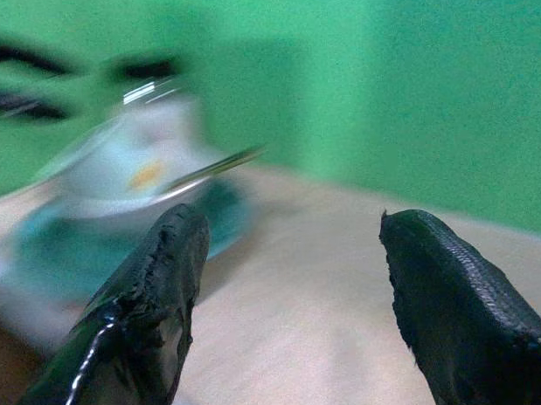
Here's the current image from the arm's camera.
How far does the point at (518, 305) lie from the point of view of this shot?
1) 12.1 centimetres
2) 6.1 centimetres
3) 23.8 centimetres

2

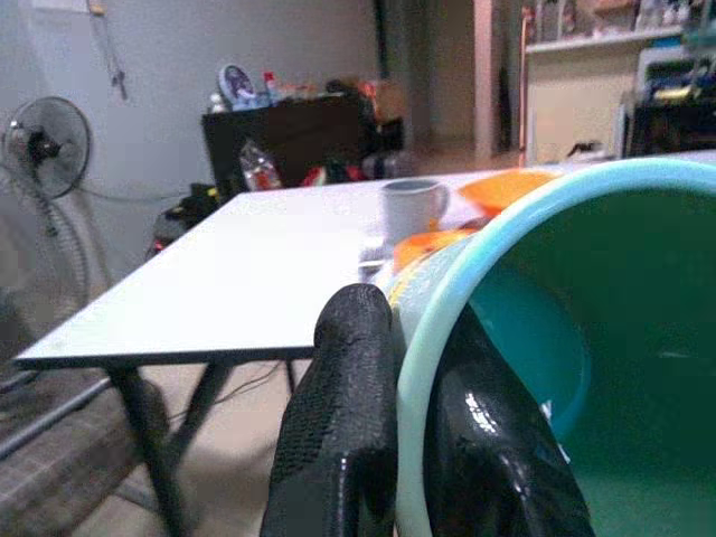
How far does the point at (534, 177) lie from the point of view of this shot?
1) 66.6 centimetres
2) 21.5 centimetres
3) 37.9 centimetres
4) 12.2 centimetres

1

